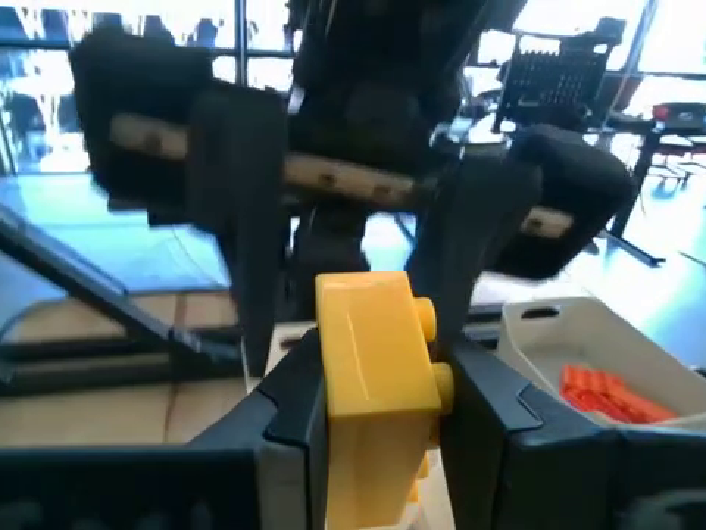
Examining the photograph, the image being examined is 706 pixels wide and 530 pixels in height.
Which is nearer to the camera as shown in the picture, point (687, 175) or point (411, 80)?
point (411, 80)

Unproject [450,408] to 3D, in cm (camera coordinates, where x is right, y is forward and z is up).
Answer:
(1.7, 8.4, -2.5)

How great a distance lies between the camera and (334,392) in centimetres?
8.2

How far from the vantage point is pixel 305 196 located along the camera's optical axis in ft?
0.532

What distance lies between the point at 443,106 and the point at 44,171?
374.4 centimetres

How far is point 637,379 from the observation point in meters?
0.535

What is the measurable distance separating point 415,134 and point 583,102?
2.468m

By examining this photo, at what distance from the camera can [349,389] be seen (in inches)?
3.24

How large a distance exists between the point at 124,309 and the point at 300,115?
1.215ft

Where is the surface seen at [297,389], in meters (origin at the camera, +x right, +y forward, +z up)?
(-0.009, 0.074, -0.019)

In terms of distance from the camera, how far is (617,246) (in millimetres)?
3059

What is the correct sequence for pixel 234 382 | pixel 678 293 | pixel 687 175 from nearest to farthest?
pixel 234 382, pixel 678 293, pixel 687 175

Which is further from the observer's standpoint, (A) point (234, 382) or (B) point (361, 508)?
(A) point (234, 382)

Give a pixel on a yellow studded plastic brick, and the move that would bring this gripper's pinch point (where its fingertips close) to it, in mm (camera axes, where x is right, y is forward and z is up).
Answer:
[377, 386], offset (-2, -26, -2)

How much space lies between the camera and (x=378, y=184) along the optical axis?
0.160 m

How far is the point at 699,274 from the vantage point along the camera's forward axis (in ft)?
9.249

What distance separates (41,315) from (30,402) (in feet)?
0.457

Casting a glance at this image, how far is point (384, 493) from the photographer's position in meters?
0.102
